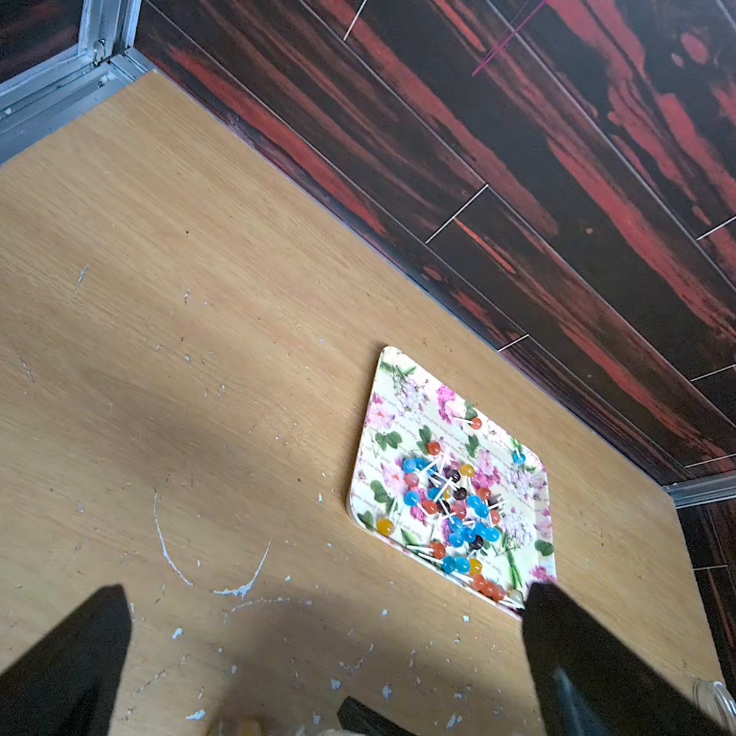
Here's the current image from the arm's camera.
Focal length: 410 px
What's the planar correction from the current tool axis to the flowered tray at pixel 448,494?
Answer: 14.2 cm right, 22.6 cm down
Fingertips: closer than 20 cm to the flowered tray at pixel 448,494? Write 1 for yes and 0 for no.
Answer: 0
